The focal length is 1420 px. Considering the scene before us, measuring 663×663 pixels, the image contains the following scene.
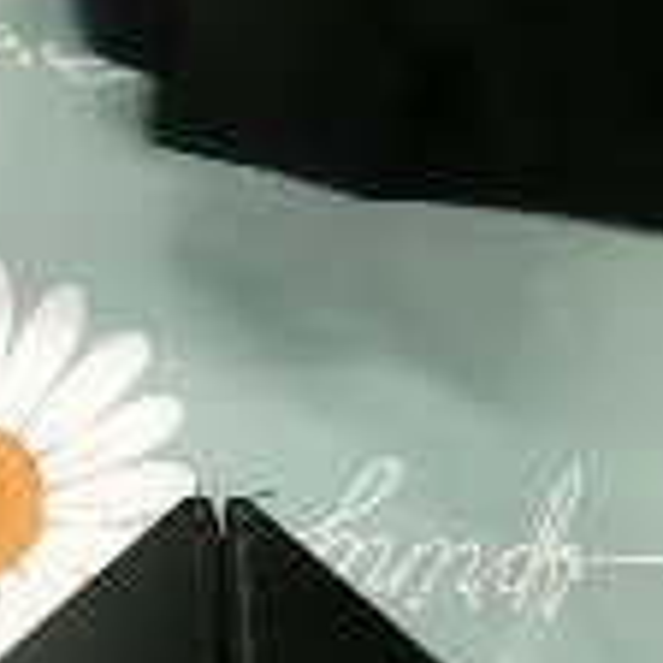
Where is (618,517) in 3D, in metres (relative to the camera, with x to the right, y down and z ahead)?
(0.088, 0.057, 0.443)

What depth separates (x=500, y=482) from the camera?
42.1 cm

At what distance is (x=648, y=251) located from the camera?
451mm

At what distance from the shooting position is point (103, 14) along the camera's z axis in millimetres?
357

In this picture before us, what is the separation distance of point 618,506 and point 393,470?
0.08 meters

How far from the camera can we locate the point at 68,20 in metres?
0.36

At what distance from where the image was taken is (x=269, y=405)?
15.11 inches

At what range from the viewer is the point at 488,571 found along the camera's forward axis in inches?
16.50

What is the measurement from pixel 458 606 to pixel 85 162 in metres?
0.17

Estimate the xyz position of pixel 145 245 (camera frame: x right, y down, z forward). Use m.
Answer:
(-0.048, -0.022, 0.366)

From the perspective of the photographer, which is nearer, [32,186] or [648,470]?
[32,186]

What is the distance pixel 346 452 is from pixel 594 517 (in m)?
0.09

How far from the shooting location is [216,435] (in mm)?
375

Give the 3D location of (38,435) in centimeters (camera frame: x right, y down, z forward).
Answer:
(-7.3, 2.6, 35.1)

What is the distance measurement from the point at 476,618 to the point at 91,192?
0.550 ft

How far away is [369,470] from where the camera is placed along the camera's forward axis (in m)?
0.40

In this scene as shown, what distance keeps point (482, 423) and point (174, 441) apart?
0.321 ft

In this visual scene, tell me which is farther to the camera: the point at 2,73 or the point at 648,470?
the point at 648,470

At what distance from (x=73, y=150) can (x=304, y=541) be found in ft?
0.40

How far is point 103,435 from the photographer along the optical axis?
36.0 centimetres
